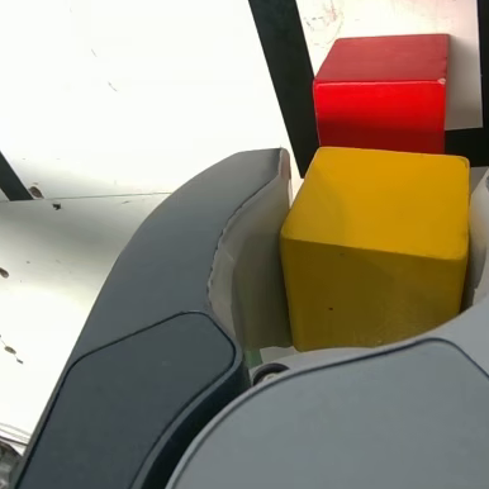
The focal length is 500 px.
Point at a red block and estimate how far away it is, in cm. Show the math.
Position in the image: (379, 85)
Edge pixels: (313, 88), (443, 94)
Span in pixels = √((443 − 313)² + (94 − 88)²) = 130 px
True span ≈ 3.9 cm
Depth = focal length × true span ÷ span in pixels = 500 × 3.9 ÷ 130 = 15.0 cm
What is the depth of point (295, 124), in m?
0.212
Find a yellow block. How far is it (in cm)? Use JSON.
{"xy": [374, 236], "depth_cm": 10.3}
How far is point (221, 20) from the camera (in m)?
0.192
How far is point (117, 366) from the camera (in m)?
0.069
